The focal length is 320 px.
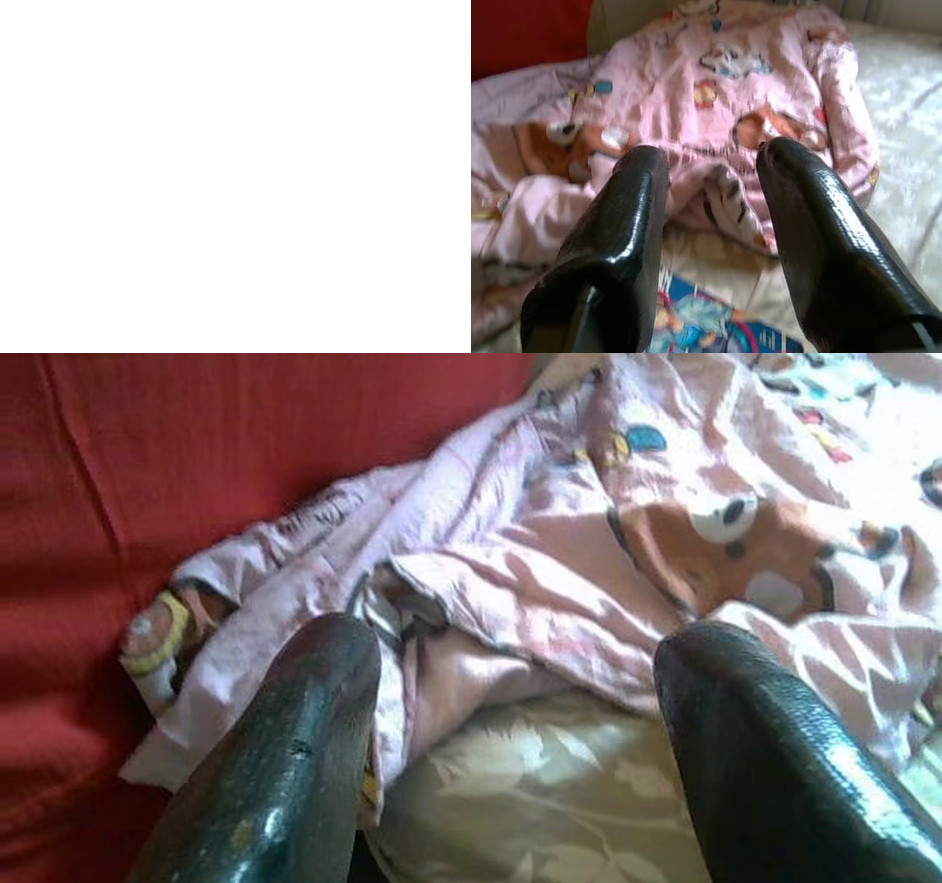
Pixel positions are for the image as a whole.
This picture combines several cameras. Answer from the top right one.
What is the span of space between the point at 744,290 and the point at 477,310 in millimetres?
328

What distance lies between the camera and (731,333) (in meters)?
0.385

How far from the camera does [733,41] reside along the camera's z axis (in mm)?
986

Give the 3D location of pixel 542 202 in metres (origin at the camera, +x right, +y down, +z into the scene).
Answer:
(-0.212, 0.033, 0.411)

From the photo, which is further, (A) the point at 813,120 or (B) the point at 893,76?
(B) the point at 893,76

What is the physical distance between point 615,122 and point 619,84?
0.139 m

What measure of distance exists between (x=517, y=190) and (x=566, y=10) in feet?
1.752

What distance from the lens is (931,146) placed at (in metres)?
0.690

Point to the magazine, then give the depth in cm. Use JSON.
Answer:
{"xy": [720, 337], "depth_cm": 38.2}

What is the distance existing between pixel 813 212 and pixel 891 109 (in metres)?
0.874

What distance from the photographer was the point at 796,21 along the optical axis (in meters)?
1.017

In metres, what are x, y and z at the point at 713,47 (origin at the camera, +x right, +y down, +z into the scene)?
(0.022, -0.391, 0.947)

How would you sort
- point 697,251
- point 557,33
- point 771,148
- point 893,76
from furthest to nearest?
point 893,76 > point 557,33 > point 697,251 > point 771,148

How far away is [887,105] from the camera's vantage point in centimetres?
80.2

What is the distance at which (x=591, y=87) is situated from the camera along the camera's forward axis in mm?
729

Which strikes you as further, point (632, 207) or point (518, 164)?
point (518, 164)

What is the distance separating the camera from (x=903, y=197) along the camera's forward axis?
1.892 ft

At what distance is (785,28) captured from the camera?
994mm
